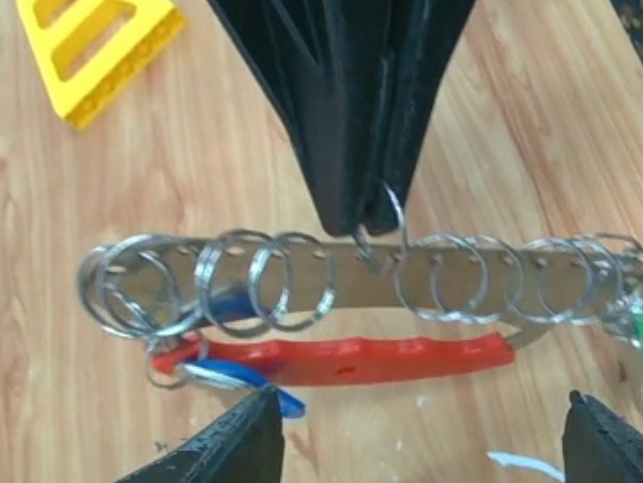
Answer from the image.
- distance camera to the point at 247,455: 12 cm
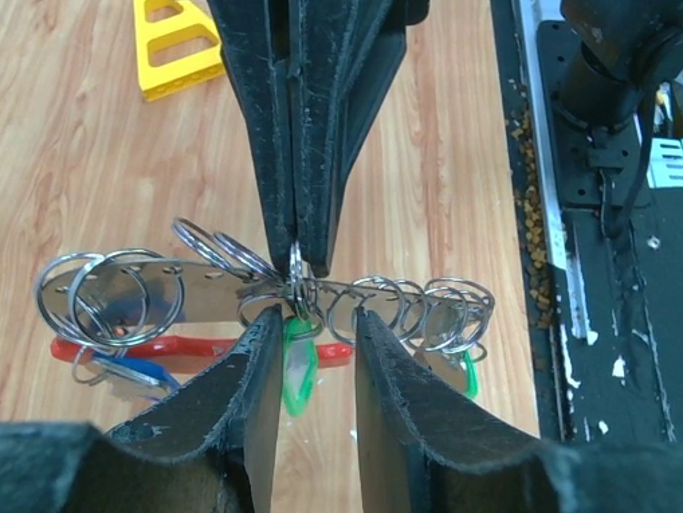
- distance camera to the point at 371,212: 46 cm
